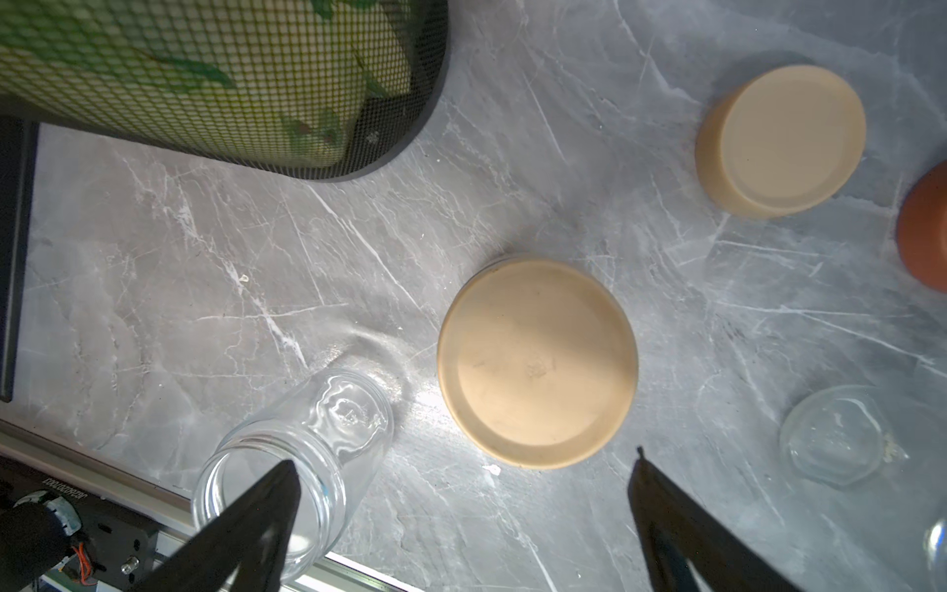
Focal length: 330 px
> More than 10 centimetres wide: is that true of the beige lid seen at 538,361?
no
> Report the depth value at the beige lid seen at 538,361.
In camera coordinates, the beige lid seen at 538,361 has a depth of 13.8 centimetres.
